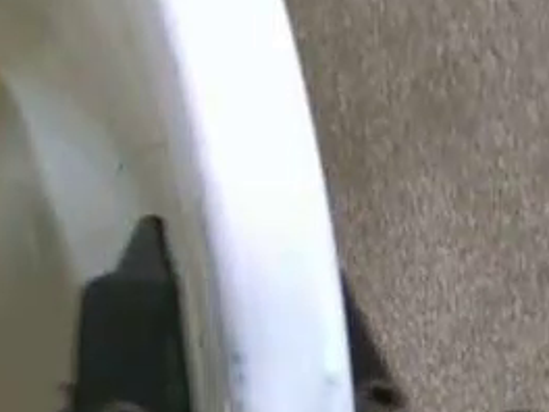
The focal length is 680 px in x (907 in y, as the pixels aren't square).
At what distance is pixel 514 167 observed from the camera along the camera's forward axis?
0.339 meters

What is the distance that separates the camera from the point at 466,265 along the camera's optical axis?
33.5cm

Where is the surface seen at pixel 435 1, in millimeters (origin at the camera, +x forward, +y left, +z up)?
(342, -72, 71)

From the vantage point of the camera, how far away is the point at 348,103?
33.5 cm

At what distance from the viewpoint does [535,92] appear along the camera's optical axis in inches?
13.49

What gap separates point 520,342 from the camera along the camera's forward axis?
1.096ft

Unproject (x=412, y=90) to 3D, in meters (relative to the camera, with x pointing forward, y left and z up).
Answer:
(0.338, -0.061, 0.040)

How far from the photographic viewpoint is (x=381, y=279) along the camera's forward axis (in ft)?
1.086

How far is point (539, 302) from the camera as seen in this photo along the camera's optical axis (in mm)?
336

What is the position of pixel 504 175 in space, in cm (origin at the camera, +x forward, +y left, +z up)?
(33.9, -10.1, 1.0)

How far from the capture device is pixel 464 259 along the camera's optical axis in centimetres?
33.5

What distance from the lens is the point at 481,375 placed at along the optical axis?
0.332m
